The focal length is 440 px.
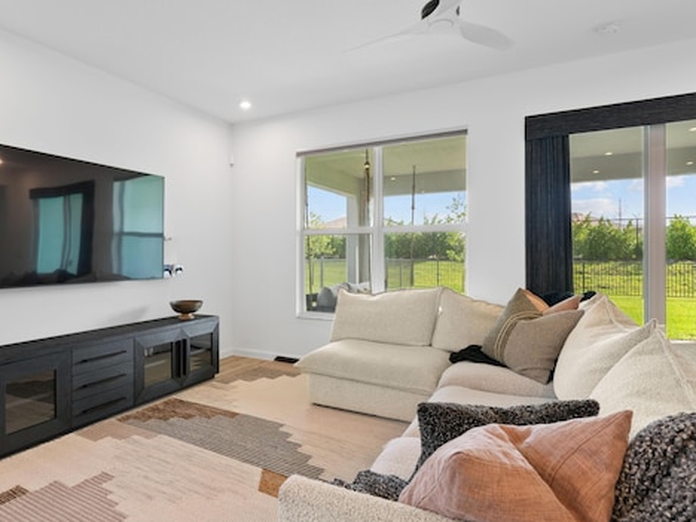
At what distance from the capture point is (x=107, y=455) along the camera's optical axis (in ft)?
8.00

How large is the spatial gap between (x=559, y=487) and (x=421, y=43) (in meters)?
3.07

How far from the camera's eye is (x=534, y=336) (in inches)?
104

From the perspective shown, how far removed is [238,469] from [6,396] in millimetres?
1364

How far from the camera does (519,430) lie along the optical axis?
100 cm

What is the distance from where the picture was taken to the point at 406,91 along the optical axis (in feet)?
13.7

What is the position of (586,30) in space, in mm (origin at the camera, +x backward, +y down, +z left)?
(-3129, -1570, -1601)

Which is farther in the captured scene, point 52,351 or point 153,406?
point 153,406

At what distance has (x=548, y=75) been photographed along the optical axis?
147 inches

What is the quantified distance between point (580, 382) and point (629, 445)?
96 centimetres

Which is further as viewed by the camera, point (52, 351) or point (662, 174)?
point (662, 174)

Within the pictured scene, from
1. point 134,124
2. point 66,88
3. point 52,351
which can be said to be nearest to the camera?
point 52,351

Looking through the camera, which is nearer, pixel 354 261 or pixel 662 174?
pixel 662 174

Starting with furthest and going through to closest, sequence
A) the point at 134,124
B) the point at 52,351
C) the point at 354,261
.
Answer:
the point at 354,261, the point at 134,124, the point at 52,351

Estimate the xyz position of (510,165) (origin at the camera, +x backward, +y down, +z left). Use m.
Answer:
(-3.89, -0.81, -1.36)

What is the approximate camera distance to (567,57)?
3.56 meters

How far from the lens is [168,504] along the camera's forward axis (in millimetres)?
2004

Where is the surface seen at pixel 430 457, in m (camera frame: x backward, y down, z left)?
(-1.01, 0.42, -0.17)

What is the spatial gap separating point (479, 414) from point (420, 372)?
1902mm

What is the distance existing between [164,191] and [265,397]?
2072mm

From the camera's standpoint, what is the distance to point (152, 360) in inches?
133

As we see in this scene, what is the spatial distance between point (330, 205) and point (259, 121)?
1.26 meters

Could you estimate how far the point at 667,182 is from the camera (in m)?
3.57
